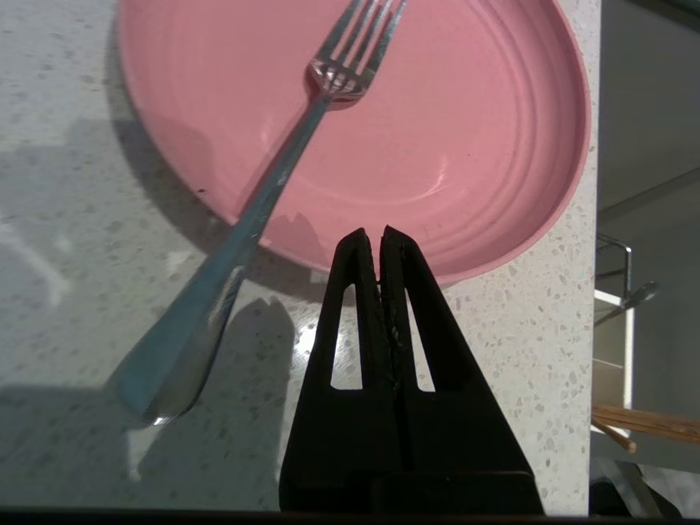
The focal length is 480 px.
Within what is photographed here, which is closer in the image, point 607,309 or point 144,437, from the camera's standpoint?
point 144,437

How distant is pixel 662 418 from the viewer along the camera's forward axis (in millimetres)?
530

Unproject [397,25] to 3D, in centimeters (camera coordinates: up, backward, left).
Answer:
(10.2, -20.5, -2.0)

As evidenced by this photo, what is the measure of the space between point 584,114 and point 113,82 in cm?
19.4

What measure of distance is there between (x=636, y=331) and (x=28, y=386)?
64.7cm

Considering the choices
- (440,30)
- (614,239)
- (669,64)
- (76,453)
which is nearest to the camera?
(76,453)

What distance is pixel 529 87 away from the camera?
0.723 feet

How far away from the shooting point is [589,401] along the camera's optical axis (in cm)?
21.6

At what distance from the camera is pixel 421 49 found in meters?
0.209

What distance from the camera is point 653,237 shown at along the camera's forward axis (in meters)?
0.617

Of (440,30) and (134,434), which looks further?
(440,30)

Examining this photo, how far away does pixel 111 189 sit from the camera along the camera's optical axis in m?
0.171

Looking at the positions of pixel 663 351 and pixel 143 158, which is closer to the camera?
pixel 143 158

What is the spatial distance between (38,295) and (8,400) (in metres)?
0.035

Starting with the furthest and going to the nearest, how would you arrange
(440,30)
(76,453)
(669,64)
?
(669,64) → (440,30) → (76,453)

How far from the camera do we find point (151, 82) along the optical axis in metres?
0.162

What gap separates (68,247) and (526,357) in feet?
0.618

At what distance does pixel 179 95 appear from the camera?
169 millimetres

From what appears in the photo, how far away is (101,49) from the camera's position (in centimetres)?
18.0

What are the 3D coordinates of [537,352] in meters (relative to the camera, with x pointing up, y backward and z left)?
(-0.040, -0.213, -0.083)

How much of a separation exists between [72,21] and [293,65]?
0.087m

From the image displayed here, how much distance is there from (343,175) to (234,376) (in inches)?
3.41

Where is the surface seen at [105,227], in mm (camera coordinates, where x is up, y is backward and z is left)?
(13, -167, 89)
